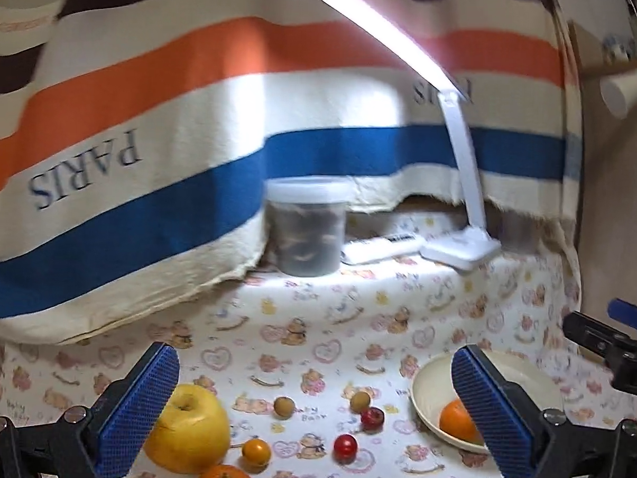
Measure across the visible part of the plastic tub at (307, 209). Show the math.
Real size: about 8.5 cm
Opposite edges: (270, 226), (344, 226)
Size in the image = 344 - 270 = 74 px
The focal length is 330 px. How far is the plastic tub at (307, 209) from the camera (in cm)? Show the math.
Distance from the camera = focal length * real size / size in the image = 330 * 8.5 / 74 = 37.9 cm
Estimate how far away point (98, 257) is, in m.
0.27
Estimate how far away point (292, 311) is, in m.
0.36
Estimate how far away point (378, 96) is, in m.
0.37
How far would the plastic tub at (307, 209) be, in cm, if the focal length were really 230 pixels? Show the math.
Distance from the camera = focal length * real size / size in the image = 230 * 8.5 / 74 = 26.4 cm
